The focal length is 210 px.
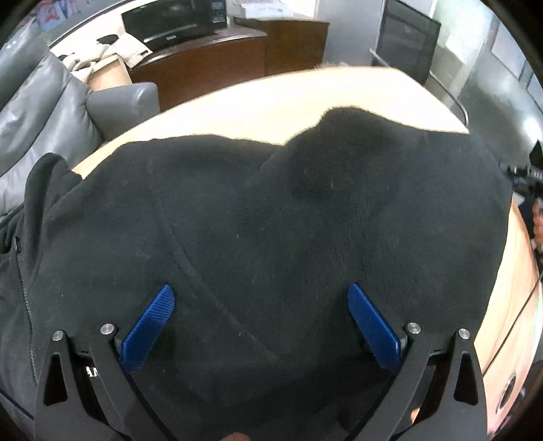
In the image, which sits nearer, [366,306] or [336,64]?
[366,306]

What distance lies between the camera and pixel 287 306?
0.325 ft

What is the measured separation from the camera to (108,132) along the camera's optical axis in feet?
1.741

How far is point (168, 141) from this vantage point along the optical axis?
0.137 m

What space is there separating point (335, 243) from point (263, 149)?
0.078 meters

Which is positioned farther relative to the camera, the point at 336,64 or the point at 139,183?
the point at 336,64

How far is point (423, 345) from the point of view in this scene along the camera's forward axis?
0.163ft

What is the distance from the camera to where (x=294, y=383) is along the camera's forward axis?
80mm

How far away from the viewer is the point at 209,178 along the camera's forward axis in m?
0.131

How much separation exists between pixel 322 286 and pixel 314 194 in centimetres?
5.4

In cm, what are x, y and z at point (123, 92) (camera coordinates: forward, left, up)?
(37.1, 36.1, 34.6)

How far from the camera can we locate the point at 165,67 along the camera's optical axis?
673 mm

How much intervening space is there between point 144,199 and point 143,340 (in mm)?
94

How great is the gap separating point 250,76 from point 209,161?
43.71 inches

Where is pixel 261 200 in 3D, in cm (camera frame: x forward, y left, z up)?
(12.2, 0.1, 1.5)

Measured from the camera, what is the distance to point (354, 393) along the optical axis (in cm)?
7.3

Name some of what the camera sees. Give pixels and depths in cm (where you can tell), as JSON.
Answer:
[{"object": "black fleece jacket", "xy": [258, 217], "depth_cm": 11.9}, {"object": "grey sofa", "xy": [44, 112]}, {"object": "dark cabinet", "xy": [217, 58], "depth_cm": 75.7}, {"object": "light wooden table", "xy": [258, 102]}]

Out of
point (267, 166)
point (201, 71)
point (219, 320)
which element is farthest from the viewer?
point (201, 71)
